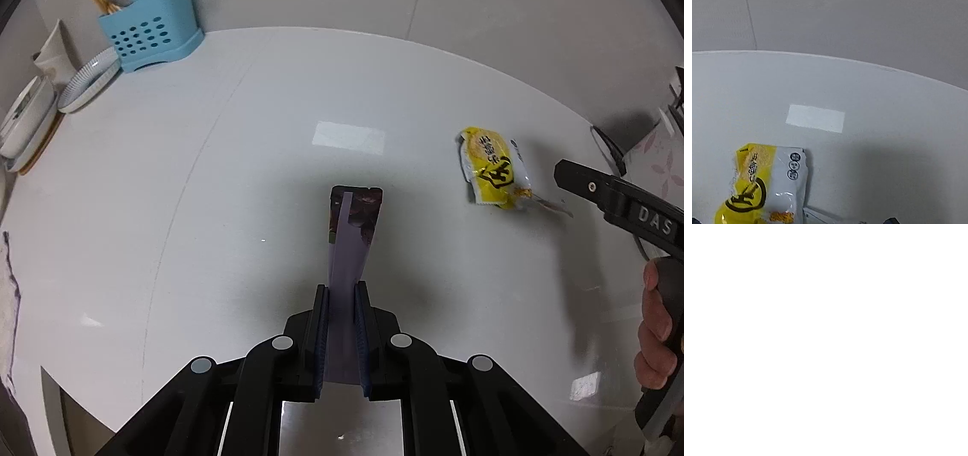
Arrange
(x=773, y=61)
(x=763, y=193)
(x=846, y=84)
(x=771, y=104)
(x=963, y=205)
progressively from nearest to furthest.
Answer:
(x=763, y=193)
(x=963, y=205)
(x=771, y=104)
(x=846, y=84)
(x=773, y=61)

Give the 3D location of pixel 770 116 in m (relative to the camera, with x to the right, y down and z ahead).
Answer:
(-0.070, 0.004, 0.260)

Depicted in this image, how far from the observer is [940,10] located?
9.60 inches

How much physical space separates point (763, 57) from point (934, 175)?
0.962 ft

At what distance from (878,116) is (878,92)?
0.136 feet

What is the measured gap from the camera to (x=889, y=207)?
0.20 metres

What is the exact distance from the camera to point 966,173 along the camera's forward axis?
23.1cm

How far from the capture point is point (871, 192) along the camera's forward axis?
0.680ft

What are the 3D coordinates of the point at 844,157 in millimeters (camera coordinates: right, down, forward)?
(15, 47, 231)

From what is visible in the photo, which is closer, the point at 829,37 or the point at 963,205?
the point at 963,205

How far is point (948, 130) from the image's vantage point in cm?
26.9

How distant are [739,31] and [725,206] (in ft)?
0.89

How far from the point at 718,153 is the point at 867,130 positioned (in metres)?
0.17

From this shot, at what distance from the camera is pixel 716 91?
0.936 feet

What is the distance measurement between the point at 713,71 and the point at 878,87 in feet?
0.82

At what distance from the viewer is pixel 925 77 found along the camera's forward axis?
1.091ft

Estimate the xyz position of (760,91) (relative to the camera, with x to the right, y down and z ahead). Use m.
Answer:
(-0.091, -0.029, 0.286)

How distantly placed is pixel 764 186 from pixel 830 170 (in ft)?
0.24

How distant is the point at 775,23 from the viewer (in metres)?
0.30

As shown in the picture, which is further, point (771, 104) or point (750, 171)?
point (771, 104)

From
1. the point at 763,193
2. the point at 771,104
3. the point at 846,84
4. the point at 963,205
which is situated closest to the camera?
the point at 763,193

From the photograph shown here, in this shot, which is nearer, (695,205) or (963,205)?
(695,205)

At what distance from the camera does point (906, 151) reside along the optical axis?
9.55 inches
